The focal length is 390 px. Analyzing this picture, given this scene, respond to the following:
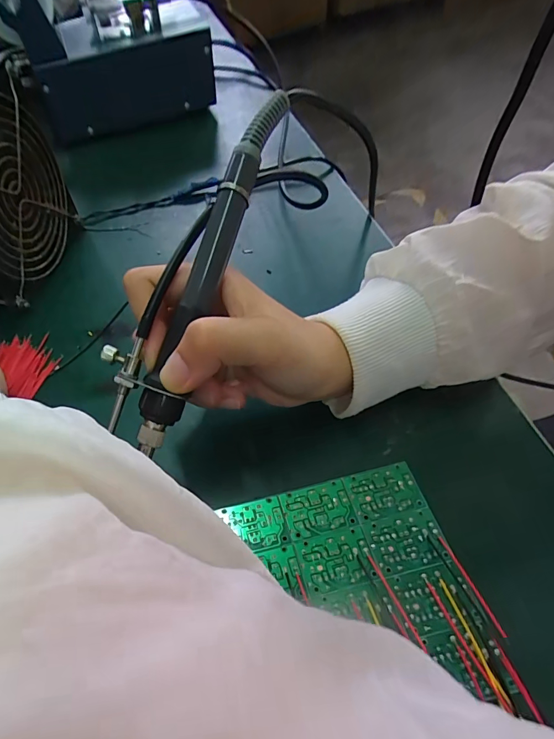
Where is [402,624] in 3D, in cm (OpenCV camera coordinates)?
(5.4, 11.2, 16.3)

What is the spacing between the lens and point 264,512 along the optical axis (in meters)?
0.190

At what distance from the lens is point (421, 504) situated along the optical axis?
7.75 inches

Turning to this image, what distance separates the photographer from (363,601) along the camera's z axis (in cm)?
16.8

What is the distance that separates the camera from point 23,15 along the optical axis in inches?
14.56

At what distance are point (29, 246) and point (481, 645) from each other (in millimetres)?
367

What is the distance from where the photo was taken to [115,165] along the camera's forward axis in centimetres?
50.8

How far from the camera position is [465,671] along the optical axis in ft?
0.506

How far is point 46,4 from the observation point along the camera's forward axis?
369mm

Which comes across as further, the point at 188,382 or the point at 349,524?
the point at 349,524

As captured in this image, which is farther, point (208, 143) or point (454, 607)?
point (208, 143)

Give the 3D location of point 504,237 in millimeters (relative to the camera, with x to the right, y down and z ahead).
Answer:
(119, -67, 243)

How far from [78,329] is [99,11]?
36.5cm

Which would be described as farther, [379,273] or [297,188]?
[297,188]

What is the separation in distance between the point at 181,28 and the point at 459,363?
45.2cm

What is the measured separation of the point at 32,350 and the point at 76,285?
0.250 ft

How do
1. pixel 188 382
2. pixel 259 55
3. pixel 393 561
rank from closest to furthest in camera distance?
1. pixel 188 382
2. pixel 393 561
3. pixel 259 55

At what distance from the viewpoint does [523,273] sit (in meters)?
0.236

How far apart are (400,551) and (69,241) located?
0.349 m

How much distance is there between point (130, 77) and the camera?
1.462ft

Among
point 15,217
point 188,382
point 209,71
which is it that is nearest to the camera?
point 188,382

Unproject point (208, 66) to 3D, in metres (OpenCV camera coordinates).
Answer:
(-0.081, -0.324, 0.474)

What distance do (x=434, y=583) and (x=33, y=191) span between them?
1.186 feet
